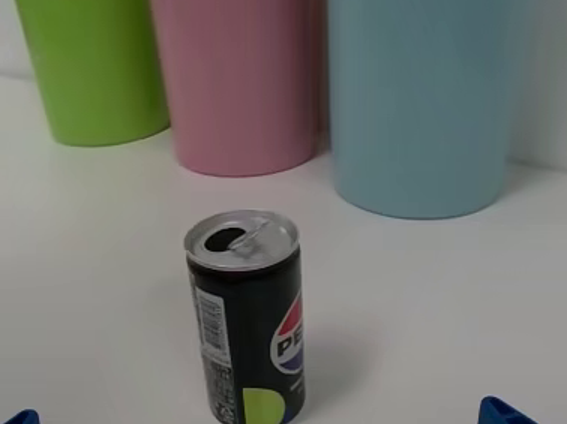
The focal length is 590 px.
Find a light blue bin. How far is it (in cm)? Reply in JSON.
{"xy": [428, 32], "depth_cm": 40.0}
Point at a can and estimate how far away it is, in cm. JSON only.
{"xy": [246, 282], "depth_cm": 24.9}
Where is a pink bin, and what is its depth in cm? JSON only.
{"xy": [233, 18], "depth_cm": 49.2}
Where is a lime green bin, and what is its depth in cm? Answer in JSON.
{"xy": [83, 8], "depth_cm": 58.5}
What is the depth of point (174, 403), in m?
0.320
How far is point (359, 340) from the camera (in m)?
0.355
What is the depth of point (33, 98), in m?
0.847
